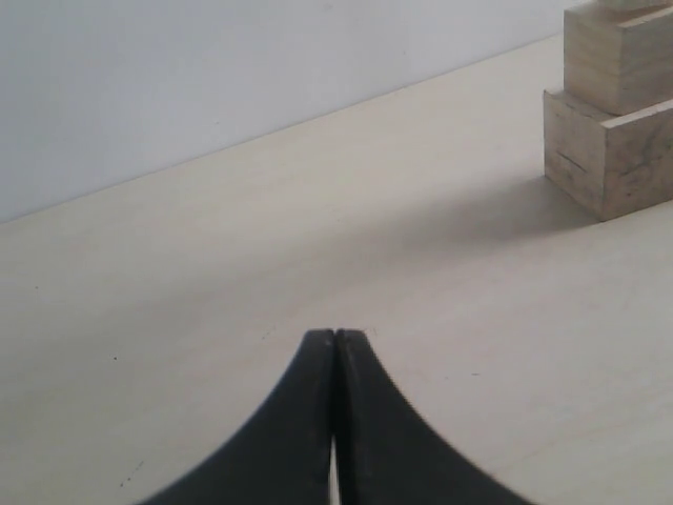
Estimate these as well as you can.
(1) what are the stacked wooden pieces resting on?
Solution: the pale tabletop
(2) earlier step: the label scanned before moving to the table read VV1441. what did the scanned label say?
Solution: it said VV1441
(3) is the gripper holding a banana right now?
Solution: no, there's no banana in the gripper.
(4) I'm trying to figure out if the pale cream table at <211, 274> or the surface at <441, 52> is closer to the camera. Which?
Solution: the pale cream table at <211, 274>
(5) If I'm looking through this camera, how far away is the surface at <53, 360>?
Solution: ~41.8 cm
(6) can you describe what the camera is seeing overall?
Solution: a pale, light wood-look surface fills most of the view, with a plain whitish wall behind it. some wooden pieces are stacked at the upper right, partly cut off by the edge of the photo. the dark tips of the gripper poke in at the bottom.
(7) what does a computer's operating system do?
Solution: it manages the hardware and lets other programs run on the machine.
